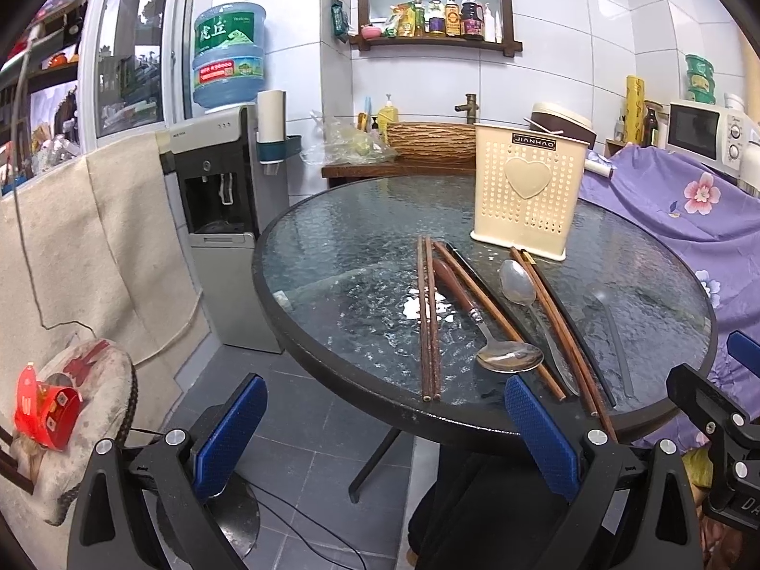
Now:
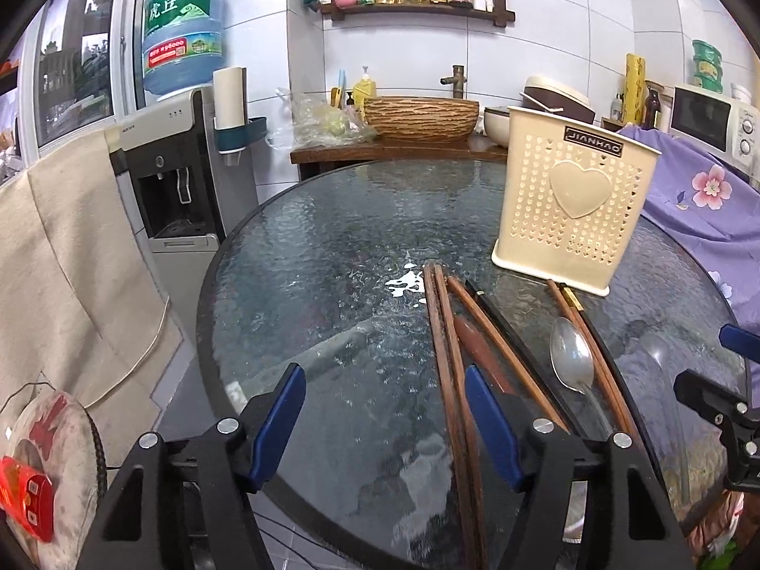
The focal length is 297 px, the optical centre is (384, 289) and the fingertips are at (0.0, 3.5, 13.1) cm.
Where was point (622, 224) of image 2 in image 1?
[564, 200]
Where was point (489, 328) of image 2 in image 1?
[457, 267]
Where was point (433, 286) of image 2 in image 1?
[422, 245]
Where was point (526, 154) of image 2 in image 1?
[487, 156]
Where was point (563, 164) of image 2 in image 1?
[513, 160]
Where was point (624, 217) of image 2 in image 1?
[565, 194]
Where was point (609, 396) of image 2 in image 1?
[548, 311]
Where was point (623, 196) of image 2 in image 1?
[561, 178]
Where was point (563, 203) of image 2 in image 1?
[516, 188]
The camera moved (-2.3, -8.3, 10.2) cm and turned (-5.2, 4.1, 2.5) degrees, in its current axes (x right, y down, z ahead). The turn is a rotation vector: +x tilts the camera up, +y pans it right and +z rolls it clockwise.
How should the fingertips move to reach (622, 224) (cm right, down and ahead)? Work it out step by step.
Same point in image 1: (564, 200)
Lens distortion: too large to triangulate
Estimated depth: about 19.4 cm
Right of the camera: about 21.1 cm
Down from the camera: about -5.8 cm
Offset = (right, down, depth) - fingertips = (21.1, -5.8, 19.4) - (0.0, 3.5, 13.1) = (21.1, -9.3, 6.3) cm
Between the fingers? no
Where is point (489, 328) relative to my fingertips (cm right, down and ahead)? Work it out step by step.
Same point in image 1: (457, 267)
Lens distortion: small
With the camera's turn undone = (457, 267) rotated by (5.2, -4.1, -2.5) degrees = (434, 237)
Disparity in y = 237 - 328 = -91 px
Pixels from centre = 237 - 289 = -52 px
Depth = (focal length * move down - pixels from centre * move ahead) / disparity = (297 * (-8.3) - (-52) * 10.2) / (-91) = (-2465.1 - (-530.4)) / (-91) = -1934.7 / (-91) = 21.3 cm
Right of the camera: about 8.0 cm
Down from the camera: about 3.0 cm
Offset = (right, down, depth) - fingertips = (8.0, 3.0, 21.3) - (0.0, 3.5, 13.1) = (8.0, -0.5, 8.2) cm
Between the fingers? no
